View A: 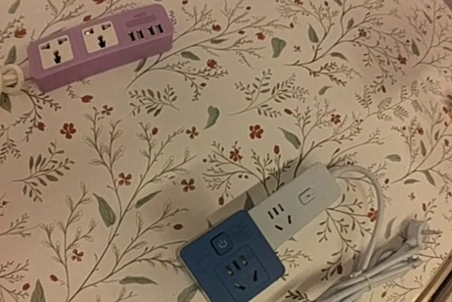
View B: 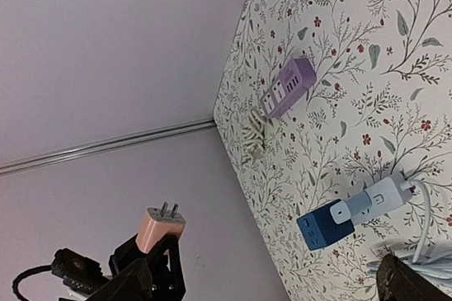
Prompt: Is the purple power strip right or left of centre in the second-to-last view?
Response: Left.

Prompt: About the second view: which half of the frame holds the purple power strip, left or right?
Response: Right.

